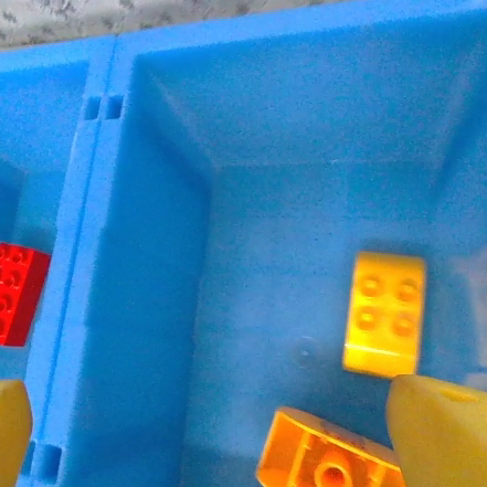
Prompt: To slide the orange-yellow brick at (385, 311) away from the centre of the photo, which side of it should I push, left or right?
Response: left

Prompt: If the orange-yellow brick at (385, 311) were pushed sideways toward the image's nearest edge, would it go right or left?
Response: right

